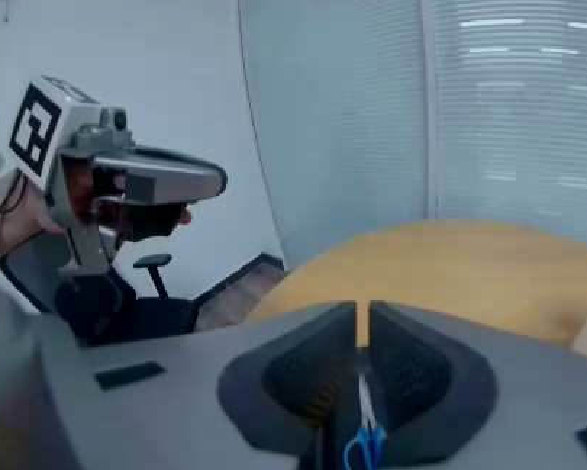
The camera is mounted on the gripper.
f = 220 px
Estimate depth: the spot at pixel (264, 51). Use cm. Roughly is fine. 96 cm or so.
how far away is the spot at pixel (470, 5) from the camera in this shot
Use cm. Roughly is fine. Roughly 29 cm.
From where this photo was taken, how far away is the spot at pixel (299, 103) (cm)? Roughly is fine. About 97 cm from the camera.
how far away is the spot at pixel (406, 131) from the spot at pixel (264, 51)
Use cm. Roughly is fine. Roughly 89 cm.
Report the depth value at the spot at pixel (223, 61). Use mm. Depth: 1193 mm.
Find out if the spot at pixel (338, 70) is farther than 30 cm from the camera yes
